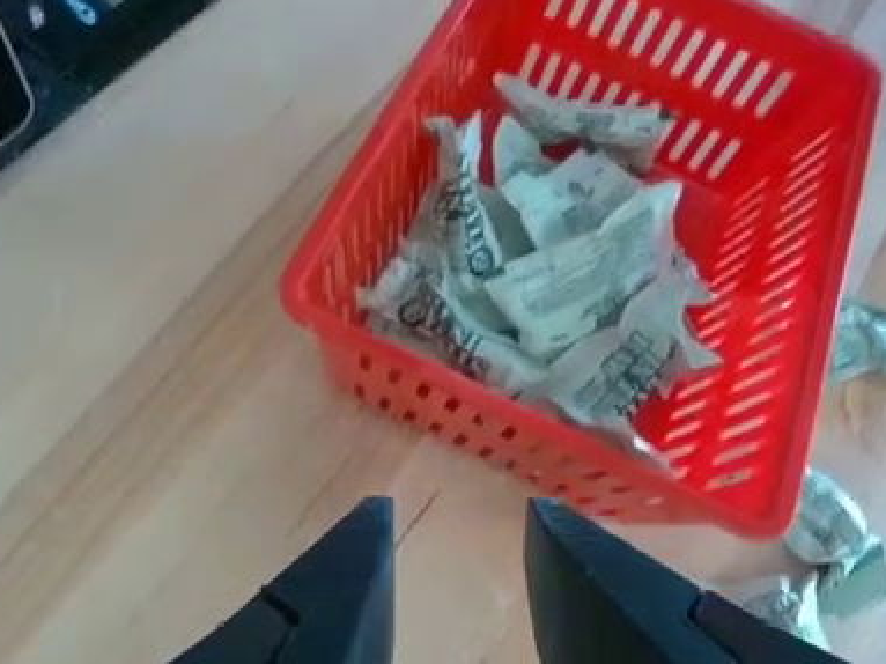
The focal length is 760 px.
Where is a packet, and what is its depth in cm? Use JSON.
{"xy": [623, 128], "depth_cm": 23.2}
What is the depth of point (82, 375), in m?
0.19
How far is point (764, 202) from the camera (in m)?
0.23
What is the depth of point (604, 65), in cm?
23.3
